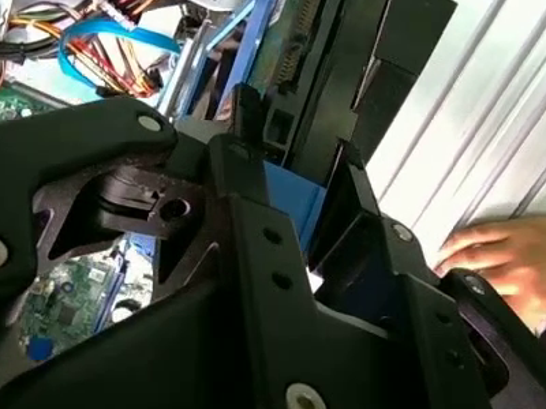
further back: pixel (276, 49) or pixel (507, 158)	Pixel (507, 158)
direct distance pixel (507, 158)–pixel (337, 405)	44.1 cm
viewer distance to pixel (337, 405)	6.9 cm
Euclidean distance pixel (315, 82) to pixel (171, 385)	9.4 cm
more distant of pixel (417, 124) / pixel (4, 307)	Pixel (417, 124)
depth at pixel (315, 82)	14.1 cm
pixel (171, 385) depth from viewpoint	6.9 cm
